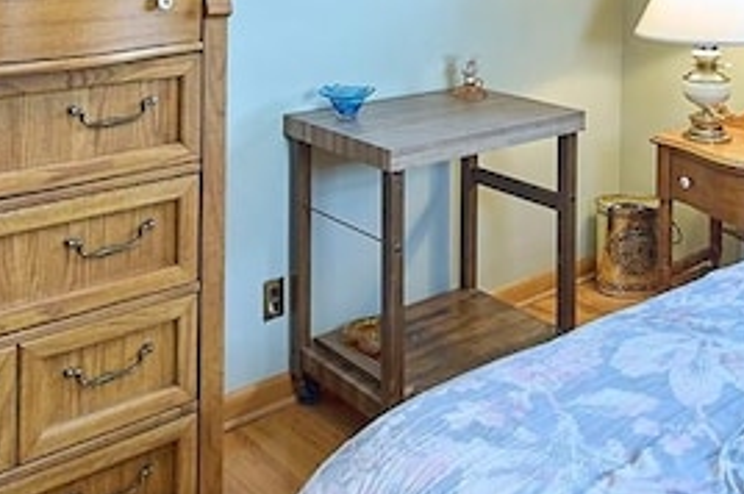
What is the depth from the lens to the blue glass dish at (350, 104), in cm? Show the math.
Edges: (318, 92), (374, 94)
Real span across the line of sight ~ 15.0 cm
Span in pixels = sqrt((374 - 318)**2 + (94 - 92)**2) = 56 px
Focal length ~ 1030 px
Depth = focal length * real span / span in pixels = 1030 * 15.0 / 56 = 275.9 cm
